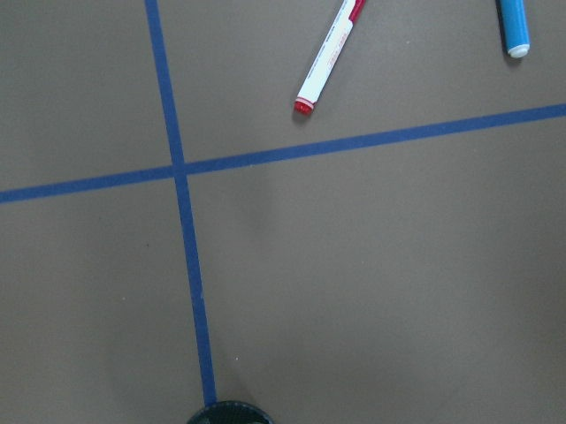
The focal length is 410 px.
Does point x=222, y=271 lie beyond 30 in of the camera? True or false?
false
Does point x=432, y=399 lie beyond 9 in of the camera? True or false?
true
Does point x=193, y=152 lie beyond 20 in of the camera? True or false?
false
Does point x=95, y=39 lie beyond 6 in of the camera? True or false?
true
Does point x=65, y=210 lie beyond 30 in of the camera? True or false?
false
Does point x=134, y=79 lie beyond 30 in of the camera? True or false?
false
